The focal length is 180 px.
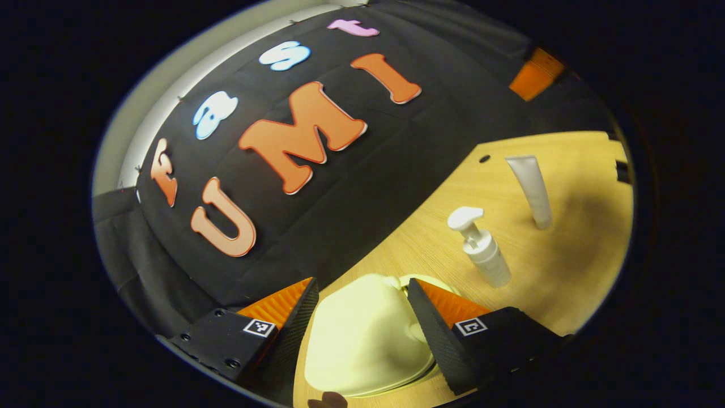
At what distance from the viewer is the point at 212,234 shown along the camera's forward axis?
1.937 feet

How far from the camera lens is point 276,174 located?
584 mm

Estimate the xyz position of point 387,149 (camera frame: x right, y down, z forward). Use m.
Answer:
(0.092, -0.239, 0.623)

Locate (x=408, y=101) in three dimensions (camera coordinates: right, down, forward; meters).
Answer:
(0.186, -0.482, 0.589)

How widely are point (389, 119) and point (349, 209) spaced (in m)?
0.414

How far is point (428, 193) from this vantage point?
0.682 meters

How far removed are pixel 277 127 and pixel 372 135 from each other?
34.6 cm

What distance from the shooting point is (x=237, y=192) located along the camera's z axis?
0.570 m

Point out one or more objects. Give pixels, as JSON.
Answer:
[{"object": "white pump bottle", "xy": [481, 249]}, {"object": "white tube", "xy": [529, 190]}, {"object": "wooden table", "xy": [572, 266]}, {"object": "small cream suitcase", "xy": [362, 340]}]

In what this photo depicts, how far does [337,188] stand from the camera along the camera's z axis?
0.641 meters

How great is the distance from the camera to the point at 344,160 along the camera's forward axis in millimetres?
618

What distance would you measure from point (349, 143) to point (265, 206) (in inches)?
15.68

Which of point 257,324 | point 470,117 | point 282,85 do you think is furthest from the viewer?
point 470,117

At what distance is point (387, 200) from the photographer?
67.3cm

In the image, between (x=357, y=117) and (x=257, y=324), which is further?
(x=357, y=117)

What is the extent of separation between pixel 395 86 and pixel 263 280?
107.7 centimetres

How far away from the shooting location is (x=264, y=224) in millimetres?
621

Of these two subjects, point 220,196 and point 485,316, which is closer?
point 485,316
